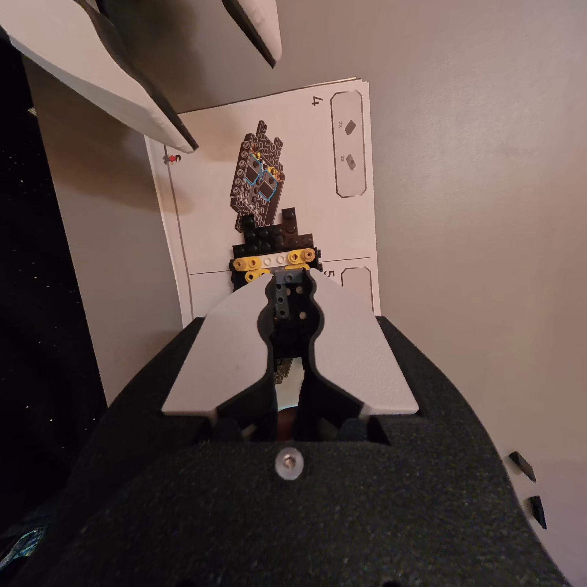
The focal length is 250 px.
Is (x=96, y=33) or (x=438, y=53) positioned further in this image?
(x=438, y=53)

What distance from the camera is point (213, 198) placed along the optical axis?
0.150 meters

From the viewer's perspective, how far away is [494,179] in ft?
0.442

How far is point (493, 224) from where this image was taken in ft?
0.454

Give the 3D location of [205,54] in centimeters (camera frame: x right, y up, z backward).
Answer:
(-4.9, 13.3, -13.7)

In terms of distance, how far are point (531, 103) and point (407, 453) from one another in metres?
0.180

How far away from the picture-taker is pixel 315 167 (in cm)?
14.2

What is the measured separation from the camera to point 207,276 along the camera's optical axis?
0.522 ft

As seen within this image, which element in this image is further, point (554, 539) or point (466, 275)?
point (554, 539)

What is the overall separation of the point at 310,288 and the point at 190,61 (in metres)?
0.145

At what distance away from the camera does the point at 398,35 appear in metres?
0.127

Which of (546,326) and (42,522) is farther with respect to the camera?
(42,522)

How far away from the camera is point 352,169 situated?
0.140 metres

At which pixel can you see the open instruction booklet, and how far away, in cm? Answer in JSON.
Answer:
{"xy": [318, 190], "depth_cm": 14.4}

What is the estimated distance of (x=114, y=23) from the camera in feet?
0.455

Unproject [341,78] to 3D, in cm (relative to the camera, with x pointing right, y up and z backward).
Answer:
(2.6, 11.6, -13.3)

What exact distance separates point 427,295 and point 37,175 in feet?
0.852

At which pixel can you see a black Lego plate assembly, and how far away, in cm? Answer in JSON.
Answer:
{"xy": [273, 238], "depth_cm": 14.6}

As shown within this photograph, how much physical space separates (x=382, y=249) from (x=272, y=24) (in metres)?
0.109
